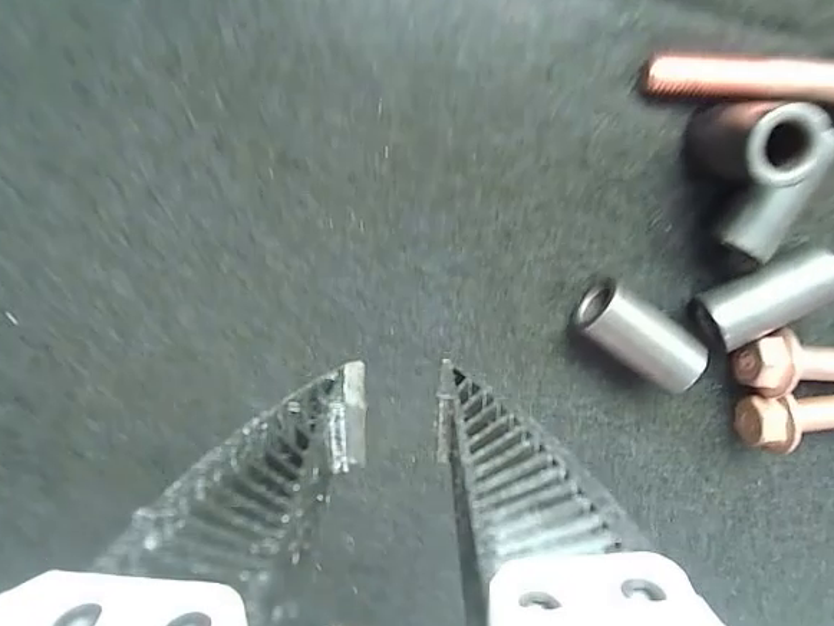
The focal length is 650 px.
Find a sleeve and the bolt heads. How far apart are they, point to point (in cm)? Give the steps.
Sleeve: at (640, 336), depth ≈ 16.4 cm
Bolt heads: at (770, 422), depth ≈ 17.4 cm
Offset in the image plane ≈ 4.4 cm
Depth offset = 17.4 − 16.4 = 1.0 cm
Distance = √(offset in the image plane² + depth offset²) = √(4.4² + 1.0²) = 4.5 cm
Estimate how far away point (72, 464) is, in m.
0.18
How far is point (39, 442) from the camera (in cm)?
17.7
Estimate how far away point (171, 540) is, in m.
0.09
